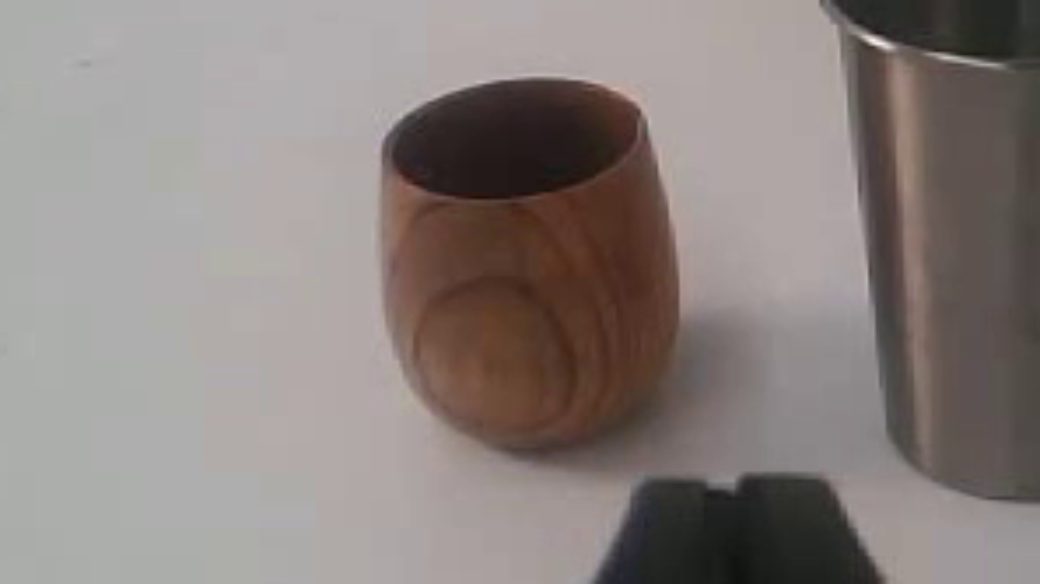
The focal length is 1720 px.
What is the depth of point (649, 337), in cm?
40.5
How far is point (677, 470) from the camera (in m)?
0.410
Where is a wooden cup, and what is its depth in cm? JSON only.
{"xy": [523, 208], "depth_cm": 37.8}
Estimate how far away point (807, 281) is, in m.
0.484
